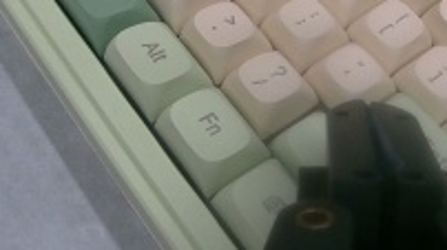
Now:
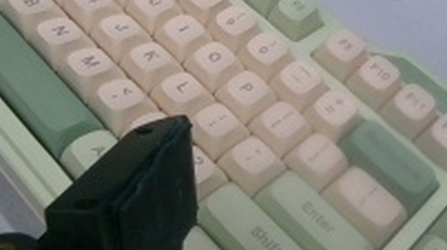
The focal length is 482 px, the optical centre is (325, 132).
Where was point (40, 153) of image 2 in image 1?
[81, 49]
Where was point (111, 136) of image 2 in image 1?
[168, 30]
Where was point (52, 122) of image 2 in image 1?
[94, 8]
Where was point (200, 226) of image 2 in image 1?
[279, 159]
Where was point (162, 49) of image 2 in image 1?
out of view
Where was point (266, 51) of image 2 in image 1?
out of view
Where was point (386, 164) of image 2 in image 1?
out of view
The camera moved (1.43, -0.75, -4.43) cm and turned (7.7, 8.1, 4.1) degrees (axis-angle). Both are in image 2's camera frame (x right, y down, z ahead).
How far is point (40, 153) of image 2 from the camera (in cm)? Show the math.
Match in image 1: (81, 49)
Lens distortion: small
Corrected for the turn = (81, 49) rotated by (-7.7, -8.1, -4.1) degrees = (-12, 132)
Disparity in x = -12 - 40 = -52 px
Pixels from centre = -12 - 325 = -337 px
Depth = (focal length · move right - pixels from centre · move ahead) / disparity = (482 · 1.43 - (-337) · (-4.43)) / (-52) = (689.26 - 1492.91) / (-52) = -803.65 / (-52) = 15.5 cm
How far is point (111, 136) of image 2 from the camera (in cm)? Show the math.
Match in image 1: (168, 30)
Lens distortion: small
Corrected for the turn = (168, 30) rotated by (-7.7, -8.1, -4.1) degrees = (87, 107)
Disparity in y = 107 - 136 = -29 px
Pixels from centre = 107 - 132 = -25 px
Depth = (focal length · move down - pixels from centre · move ahead) / disparity = (482 · (-0.75) - (-25) · (-4.43)) / (-29) = (-361.5 - 110.75) / (-29) = -472.25 / (-29) = 16.3 cm
